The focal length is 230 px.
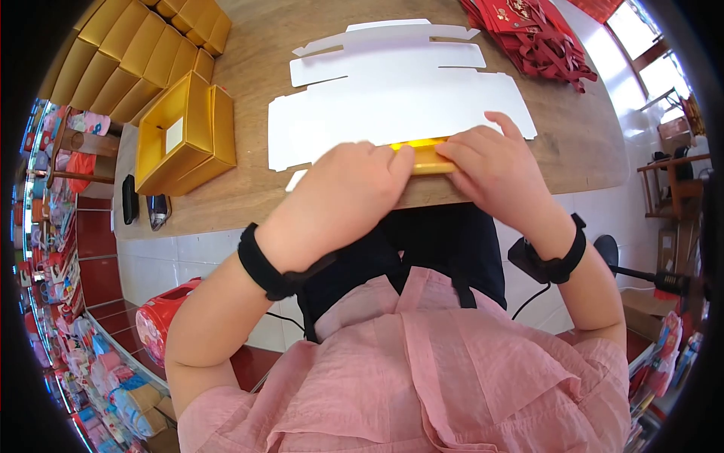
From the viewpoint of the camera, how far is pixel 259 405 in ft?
0.512

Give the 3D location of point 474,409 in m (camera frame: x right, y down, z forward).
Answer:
(0.098, 0.162, 0.144)

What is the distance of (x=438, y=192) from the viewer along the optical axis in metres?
0.257

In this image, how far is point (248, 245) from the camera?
0.546 ft

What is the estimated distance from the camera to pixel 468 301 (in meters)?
0.322

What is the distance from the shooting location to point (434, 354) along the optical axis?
21.2 cm

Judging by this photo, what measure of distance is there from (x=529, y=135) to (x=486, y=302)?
270mm

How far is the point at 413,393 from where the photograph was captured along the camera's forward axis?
174 mm

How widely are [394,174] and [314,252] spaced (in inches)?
3.49

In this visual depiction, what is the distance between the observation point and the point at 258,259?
16.1 centimetres

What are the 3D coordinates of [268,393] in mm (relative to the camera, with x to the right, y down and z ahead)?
(-98, 165, 175)

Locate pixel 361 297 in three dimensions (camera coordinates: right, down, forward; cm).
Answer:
(-0.6, 10.2, 33.8)

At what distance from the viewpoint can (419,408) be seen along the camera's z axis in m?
0.161

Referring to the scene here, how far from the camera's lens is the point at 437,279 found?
35.9 cm

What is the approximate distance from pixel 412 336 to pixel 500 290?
0.300 meters
